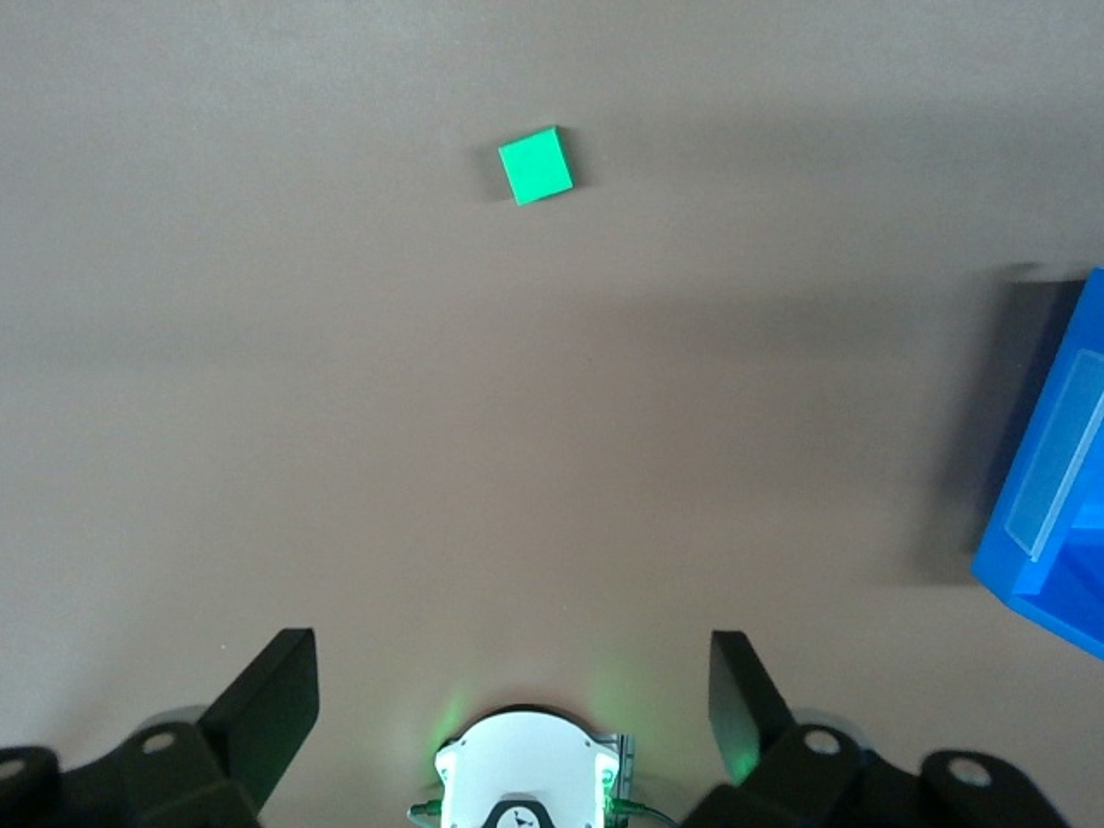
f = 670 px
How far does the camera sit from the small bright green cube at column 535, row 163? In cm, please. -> 39.0cm
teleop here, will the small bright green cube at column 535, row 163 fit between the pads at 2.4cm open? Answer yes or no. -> no
